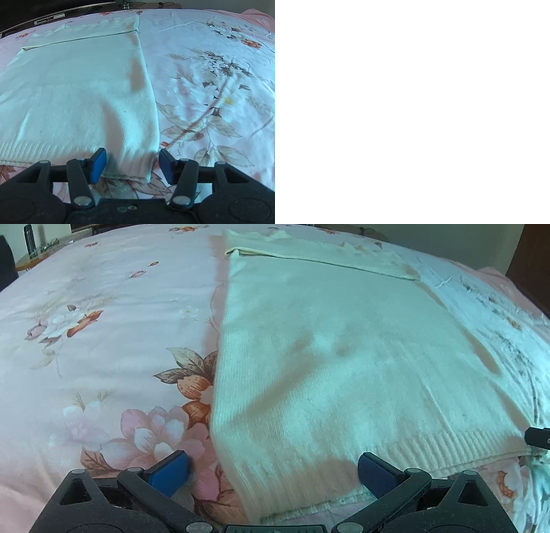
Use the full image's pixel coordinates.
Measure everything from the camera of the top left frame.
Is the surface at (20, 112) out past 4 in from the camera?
yes
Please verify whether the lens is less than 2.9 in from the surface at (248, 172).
no
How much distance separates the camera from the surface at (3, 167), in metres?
around 0.15 m
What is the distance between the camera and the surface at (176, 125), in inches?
around 8 in
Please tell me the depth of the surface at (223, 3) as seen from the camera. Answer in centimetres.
around 117 cm
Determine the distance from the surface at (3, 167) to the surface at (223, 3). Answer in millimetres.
around 1763 mm
